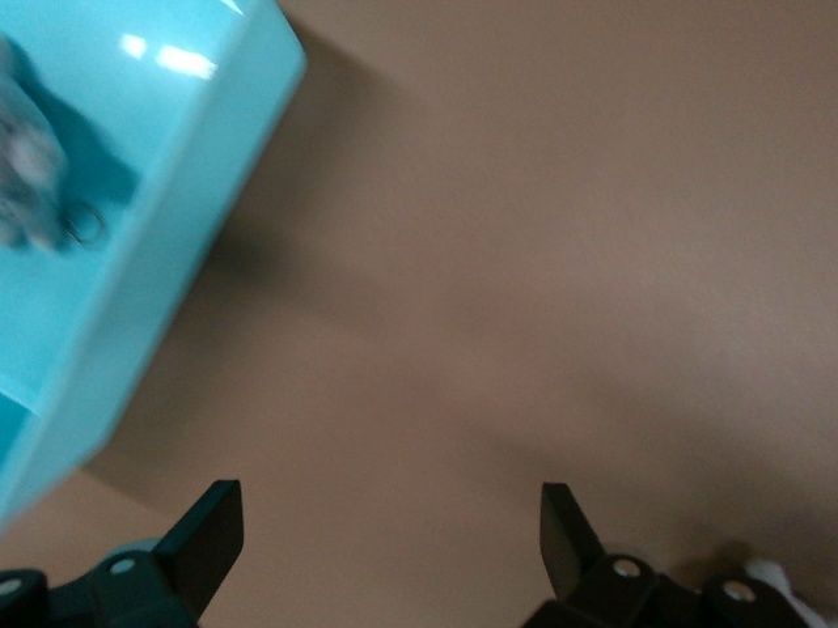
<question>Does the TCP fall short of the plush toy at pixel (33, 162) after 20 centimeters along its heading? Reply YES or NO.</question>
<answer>NO</answer>
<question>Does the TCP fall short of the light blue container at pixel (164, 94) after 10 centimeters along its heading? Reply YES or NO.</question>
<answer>YES</answer>
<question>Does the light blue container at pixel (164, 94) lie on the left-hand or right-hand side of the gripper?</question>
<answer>left</answer>
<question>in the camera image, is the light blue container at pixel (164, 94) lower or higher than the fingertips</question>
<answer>higher</answer>
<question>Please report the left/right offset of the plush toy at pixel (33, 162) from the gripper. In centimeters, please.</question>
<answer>20 centimeters left</answer>
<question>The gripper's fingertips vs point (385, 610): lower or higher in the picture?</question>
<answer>higher</answer>
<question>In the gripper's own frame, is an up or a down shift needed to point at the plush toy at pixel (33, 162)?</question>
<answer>up</answer>
